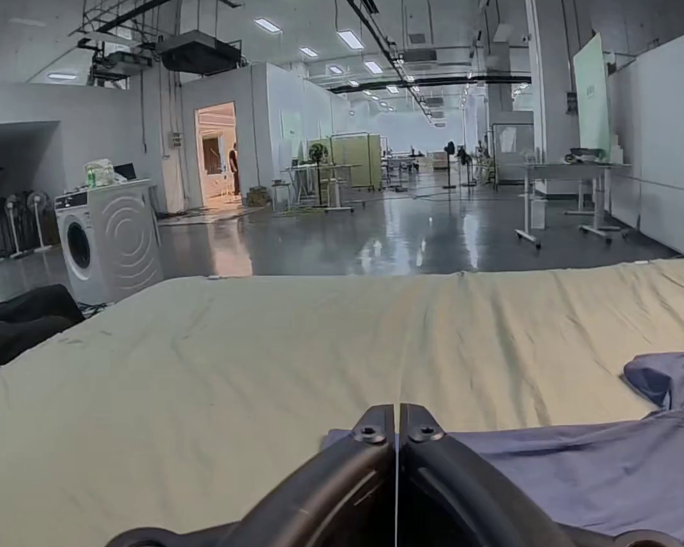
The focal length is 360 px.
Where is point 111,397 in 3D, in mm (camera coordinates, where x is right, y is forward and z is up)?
(-417, 553, -224)

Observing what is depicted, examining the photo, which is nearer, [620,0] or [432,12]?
[620,0]

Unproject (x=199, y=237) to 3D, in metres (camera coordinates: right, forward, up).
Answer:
(-2.054, 4.987, 0.483)

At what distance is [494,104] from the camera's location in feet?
20.112

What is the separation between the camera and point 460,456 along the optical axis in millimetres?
75

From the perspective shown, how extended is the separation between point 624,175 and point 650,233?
836mm

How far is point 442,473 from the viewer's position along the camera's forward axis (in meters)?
0.071

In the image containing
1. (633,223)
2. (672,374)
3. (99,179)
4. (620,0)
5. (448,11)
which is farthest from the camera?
(448,11)

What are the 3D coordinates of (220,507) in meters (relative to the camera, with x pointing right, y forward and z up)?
(-0.144, 0.344, -0.261)

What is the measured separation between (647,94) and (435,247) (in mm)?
2549

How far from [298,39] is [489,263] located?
691.8cm

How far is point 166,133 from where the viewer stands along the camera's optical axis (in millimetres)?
6737

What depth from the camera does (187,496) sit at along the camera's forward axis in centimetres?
35.8

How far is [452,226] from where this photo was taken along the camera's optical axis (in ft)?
13.285

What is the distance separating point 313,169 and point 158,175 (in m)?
3.309

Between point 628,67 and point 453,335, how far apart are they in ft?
12.679

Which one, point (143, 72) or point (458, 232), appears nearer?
point (458, 232)

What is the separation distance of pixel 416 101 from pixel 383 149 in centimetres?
118.2

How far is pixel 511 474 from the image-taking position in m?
0.332

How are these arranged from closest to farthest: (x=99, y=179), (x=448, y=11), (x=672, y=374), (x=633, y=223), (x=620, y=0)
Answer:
1. (x=672, y=374)
2. (x=99, y=179)
3. (x=633, y=223)
4. (x=620, y=0)
5. (x=448, y=11)

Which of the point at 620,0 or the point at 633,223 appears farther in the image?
the point at 620,0

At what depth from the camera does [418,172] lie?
666.5 centimetres

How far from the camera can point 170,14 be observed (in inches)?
221.97
